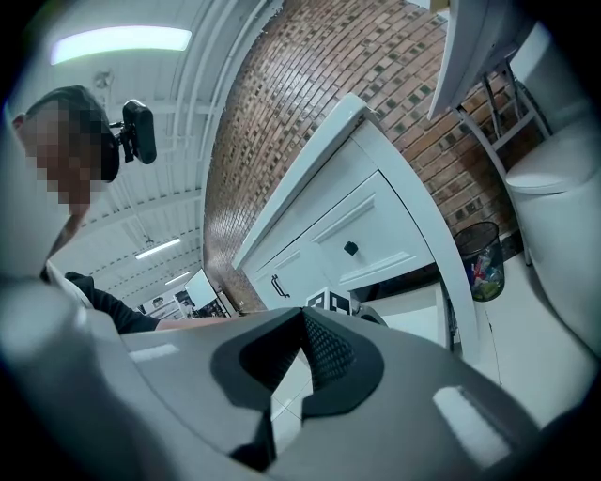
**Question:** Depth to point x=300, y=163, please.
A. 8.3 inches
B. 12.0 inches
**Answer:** B. 12.0 inches

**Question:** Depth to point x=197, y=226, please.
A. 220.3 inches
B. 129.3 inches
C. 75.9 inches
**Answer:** B. 129.3 inches

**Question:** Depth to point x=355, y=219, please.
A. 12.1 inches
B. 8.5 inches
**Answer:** A. 12.1 inches

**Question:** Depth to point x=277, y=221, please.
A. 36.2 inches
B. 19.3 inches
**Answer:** B. 19.3 inches

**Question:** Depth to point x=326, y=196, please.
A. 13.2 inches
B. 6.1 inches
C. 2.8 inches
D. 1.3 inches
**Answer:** A. 13.2 inches

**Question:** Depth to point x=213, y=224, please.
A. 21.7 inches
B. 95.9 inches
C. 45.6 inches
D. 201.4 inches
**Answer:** B. 95.9 inches

